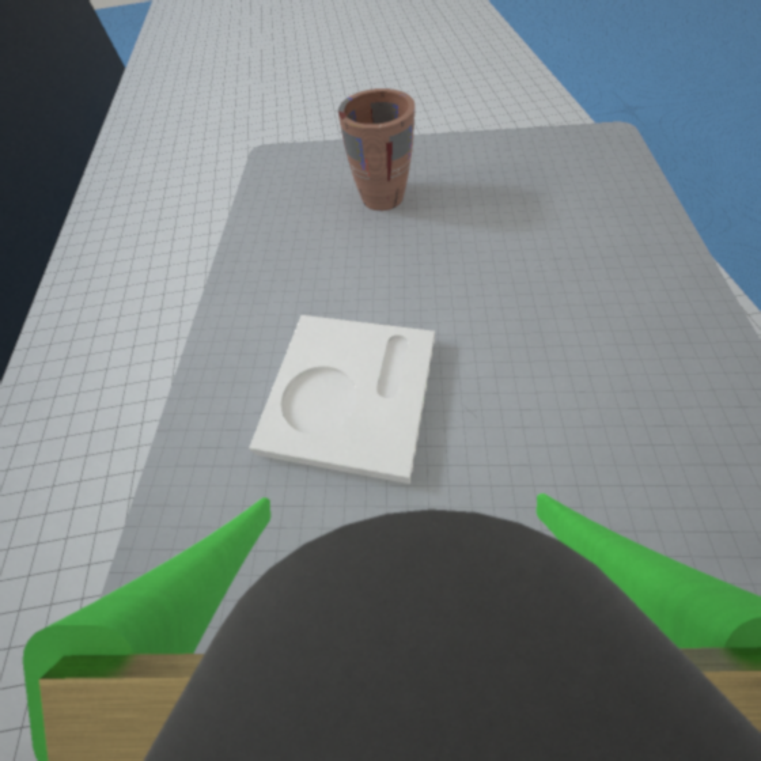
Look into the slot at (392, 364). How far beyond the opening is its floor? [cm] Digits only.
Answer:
0.4
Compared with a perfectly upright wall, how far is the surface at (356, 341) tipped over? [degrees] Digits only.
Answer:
90
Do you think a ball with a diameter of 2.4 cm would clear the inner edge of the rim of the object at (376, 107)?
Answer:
Yes
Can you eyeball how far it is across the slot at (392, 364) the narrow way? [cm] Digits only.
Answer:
1.4
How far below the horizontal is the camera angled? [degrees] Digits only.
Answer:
60
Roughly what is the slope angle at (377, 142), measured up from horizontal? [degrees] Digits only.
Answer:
88
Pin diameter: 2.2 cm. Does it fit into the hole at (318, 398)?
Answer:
Yes
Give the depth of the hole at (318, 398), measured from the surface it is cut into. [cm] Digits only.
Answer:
0.5
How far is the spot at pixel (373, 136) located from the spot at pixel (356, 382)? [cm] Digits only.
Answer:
18.8
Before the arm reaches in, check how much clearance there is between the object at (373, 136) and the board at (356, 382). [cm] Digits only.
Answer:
13.3
